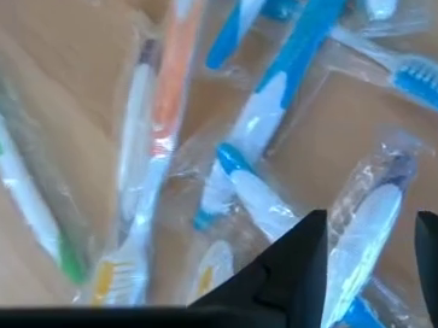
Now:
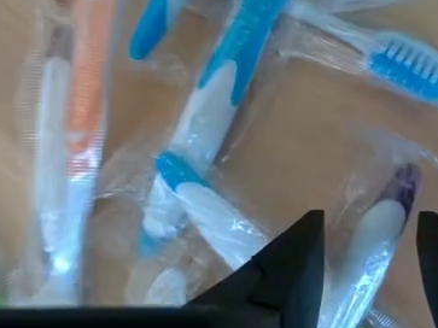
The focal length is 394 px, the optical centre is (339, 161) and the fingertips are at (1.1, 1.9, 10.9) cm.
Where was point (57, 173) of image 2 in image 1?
[140, 155]
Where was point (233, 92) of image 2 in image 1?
[283, 97]
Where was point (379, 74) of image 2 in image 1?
[402, 87]
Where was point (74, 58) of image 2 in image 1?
[162, 65]
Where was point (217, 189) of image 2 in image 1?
[263, 178]
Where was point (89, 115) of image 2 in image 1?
[170, 109]
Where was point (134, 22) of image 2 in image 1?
[211, 39]
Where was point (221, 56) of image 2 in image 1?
[275, 68]
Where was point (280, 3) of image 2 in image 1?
[326, 28]
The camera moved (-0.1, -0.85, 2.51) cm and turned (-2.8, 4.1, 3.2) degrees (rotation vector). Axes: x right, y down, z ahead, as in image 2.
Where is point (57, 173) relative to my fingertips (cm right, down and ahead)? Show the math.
In image 1: (140, 155)
Lens distortion: small
With the camera's turn undone = (140, 155) rotated by (2.8, -4.1, -3.2) degrees = (102, 147)
Disparity in x = 102 - 57 = 45 px
Pixels from centre = 102 - 339 = -237 px
Depth = (focal length * move right - pixels from centre * move ahead) / disparity = (394 * (-0.1) - (-237) * 2.51) / 45 = (-39.4 - (-594.87)) / 45 = 555.47 / 45 = 12.3 cm
Right of the camera = (x - centre x) * depth / focal length = (57 - 339) * 12.3 / 394 = -8.8 cm
Down from the camera = (y - centre y) * depth / focal length = (173 - 161) * 12.3 / 394 = 0.4 cm
From the fingertips = (right, down, depth) - fingertips = (-8.8, 0.4, 12.3) - (1.1, 1.9, 10.9) = (-9.9, -1.5, 1.4) cm
Between the fingers? no
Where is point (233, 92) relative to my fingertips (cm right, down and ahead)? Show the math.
In image 1: (283, 97)
Lens distortion: small
With the camera's turn undone = (283, 97) rotated by (2.8, -4.1, -3.2) degrees = (249, 80)
Disparity in x = 249 - 233 = 16 px
Pixels from centre = 249 - 339 = -90 px
Depth = (focal length * move right - pixels from centre * move ahead) / disparity = (394 * (-0.1) - (-90) * 2.51) / 16 = (-39.4 - (-225.9)) / 16 = 186.5 / 16 = 11.7 cm
Right of the camera = (x - centre x) * depth / focal length = (233 - 339) * 11.7 / 394 = -3.1 cm
Down from the camera = (y - centre y) * depth / focal length = (92 - 161) * 11.7 / 394 = -2.0 cm
From the fingertips = (right, down, depth) - fingertips = (-3.1, -2.0, 11.7) - (1.1, 1.9, 10.9) = (-4.2, -3.9, 0.8) cm
Between the fingers? no
